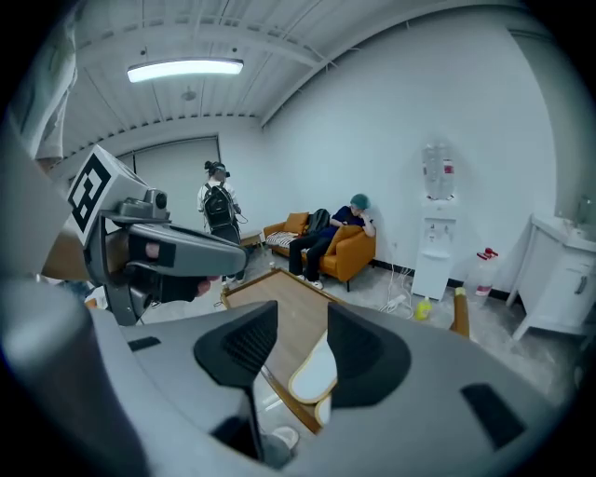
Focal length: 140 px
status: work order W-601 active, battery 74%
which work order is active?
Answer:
The active work order is W-601.
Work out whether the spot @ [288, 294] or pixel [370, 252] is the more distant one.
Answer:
pixel [370, 252]
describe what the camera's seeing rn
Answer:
A fisheye view over gripper jaws into a white-walled room, with one person sitting on an orange sofa, another standing with a backpack, and a white water dispenser by the wall.
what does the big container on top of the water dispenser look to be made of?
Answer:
It looks like clear plastic.
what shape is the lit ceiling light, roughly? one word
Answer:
Rectangular
